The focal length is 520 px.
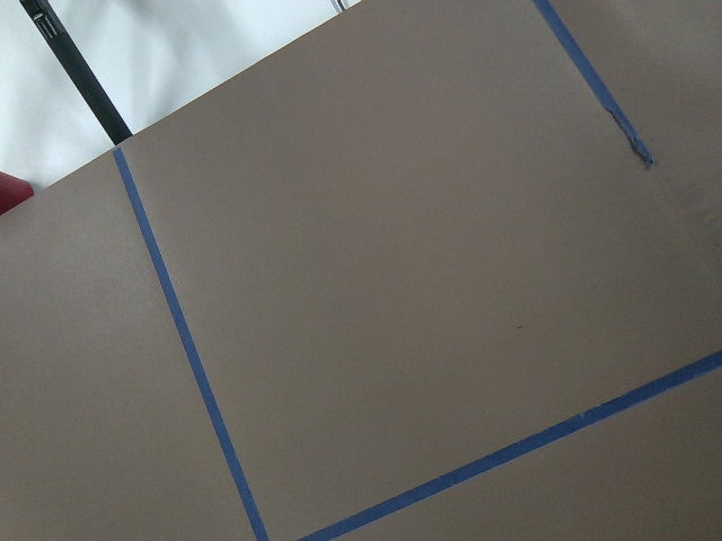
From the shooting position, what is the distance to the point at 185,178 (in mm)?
492

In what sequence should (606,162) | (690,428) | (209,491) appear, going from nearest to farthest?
(690,428) < (606,162) < (209,491)

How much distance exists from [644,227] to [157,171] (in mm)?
426

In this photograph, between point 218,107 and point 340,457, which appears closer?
point 340,457

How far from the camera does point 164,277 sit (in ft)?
1.58

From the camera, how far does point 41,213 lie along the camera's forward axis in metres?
0.52

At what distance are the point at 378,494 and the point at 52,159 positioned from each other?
56.4cm

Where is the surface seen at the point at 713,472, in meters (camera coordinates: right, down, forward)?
(0.245, 0.139, 0.363)

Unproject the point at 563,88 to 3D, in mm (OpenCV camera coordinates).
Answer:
(163, -150, 425)

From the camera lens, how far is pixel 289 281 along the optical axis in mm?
454

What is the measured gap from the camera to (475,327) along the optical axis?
41.3 centimetres

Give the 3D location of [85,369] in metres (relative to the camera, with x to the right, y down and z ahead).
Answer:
(-0.256, 0.089, 0.487)

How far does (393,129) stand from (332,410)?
0.800 ft

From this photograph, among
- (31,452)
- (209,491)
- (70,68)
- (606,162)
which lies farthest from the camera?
(70,68)

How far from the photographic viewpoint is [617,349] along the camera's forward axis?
1.272ft

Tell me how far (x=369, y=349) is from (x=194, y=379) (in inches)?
6.26

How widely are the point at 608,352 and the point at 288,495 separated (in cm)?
27.5

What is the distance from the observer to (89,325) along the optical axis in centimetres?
49.3

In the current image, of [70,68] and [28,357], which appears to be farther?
[70,68]

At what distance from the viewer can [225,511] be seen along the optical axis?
437 mm

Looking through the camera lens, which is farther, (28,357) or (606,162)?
(28,357)

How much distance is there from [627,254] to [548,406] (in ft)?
0.42

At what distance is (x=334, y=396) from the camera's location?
431mm
